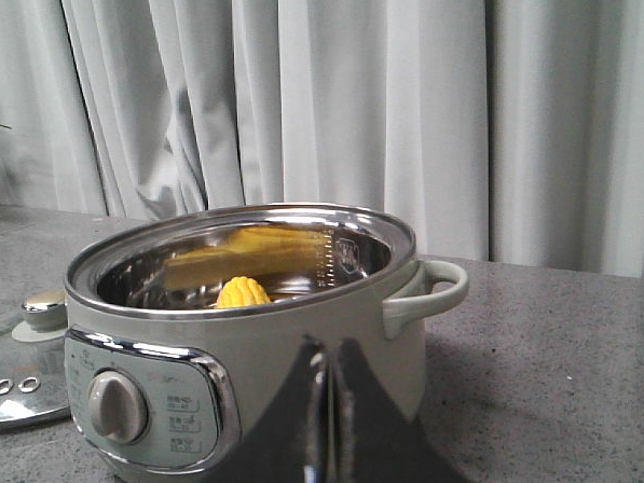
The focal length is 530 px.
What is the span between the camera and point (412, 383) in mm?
331

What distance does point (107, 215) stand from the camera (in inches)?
43.88

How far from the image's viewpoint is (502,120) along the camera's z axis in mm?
657

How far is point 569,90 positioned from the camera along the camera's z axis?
2.058ft

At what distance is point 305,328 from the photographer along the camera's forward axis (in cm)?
27.1

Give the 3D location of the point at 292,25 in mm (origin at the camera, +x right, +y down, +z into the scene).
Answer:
(-41, -307, 749)

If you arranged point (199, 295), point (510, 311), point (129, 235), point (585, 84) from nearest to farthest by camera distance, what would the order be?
point (129, 235), point (199, 295), point (510, 311), point (585, 84)

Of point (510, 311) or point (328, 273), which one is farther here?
point (510, 311)

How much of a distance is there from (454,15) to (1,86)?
1008 mm

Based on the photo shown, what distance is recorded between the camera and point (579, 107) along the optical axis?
636mm

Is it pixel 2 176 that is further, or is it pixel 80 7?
pixel 2 176

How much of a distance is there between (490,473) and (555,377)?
0.131 m

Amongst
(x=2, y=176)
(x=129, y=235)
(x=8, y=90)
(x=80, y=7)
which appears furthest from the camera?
(x=2, y=176)

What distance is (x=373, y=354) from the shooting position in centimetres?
29.4

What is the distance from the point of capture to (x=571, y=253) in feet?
2.266

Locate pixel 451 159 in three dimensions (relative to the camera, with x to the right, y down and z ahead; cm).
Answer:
(16.8, -10.7, 68.3)

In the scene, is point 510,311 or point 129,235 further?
point 510,311

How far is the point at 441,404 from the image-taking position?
0.400 m

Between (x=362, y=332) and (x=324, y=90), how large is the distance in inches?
21.31

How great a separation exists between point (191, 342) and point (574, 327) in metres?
0.388

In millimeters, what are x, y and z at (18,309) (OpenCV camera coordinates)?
(-355, 80, 629)

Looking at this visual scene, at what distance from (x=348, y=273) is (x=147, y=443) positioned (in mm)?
230

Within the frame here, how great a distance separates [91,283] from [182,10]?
624 millimetres
